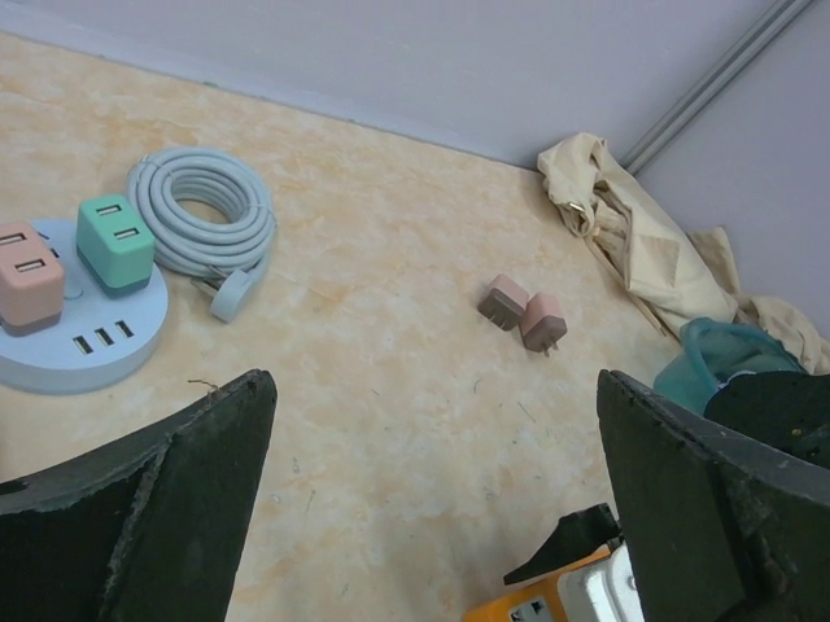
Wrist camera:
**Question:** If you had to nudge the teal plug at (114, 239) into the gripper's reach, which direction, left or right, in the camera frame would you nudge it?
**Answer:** right

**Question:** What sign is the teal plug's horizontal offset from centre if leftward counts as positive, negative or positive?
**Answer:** positive

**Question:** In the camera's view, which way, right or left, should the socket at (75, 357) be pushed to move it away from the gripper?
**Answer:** left

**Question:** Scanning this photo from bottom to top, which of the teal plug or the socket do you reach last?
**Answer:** the teal plug

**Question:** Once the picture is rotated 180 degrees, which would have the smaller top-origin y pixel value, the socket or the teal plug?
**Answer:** the socket

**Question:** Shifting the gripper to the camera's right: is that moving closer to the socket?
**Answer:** no

